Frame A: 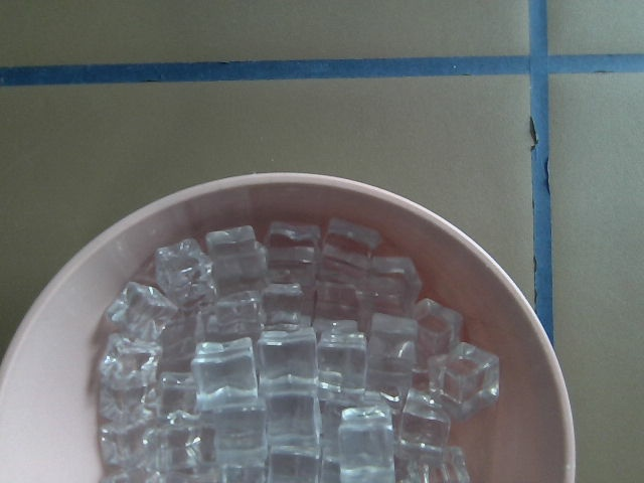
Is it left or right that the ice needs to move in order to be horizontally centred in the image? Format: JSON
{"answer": "right"}
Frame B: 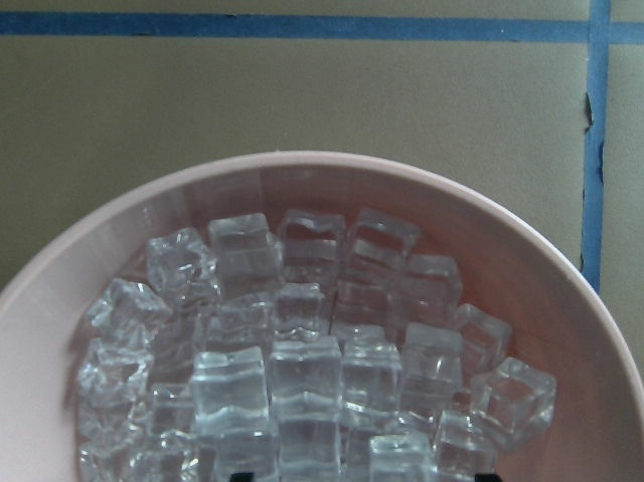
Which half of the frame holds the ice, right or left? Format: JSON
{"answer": "right"}
